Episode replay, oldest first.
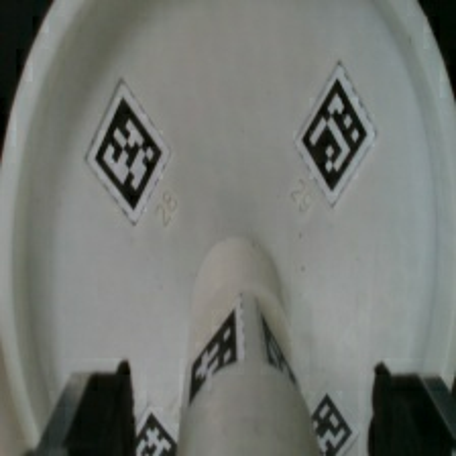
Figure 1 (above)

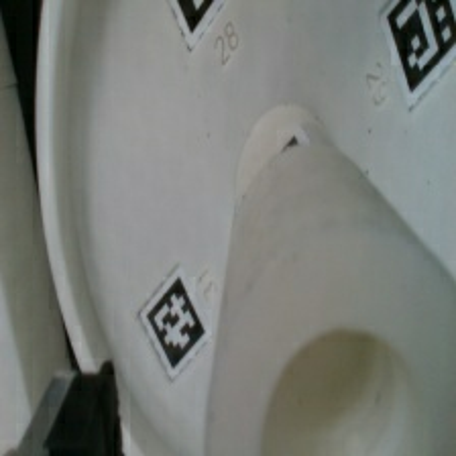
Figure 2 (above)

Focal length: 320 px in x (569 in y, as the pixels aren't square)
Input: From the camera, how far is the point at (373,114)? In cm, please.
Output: approx. 13.1 centimetres
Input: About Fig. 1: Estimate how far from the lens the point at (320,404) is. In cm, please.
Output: approx. 16.4 centimetres
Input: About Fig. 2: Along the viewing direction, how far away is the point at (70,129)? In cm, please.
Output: approx. 13.5 centimetres
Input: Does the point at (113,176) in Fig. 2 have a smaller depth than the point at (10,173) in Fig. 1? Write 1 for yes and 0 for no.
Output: 0
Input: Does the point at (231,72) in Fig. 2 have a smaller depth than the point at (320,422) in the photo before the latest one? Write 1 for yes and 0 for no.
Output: 1
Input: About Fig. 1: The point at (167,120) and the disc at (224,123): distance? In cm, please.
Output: approx. 2.4 centimetres
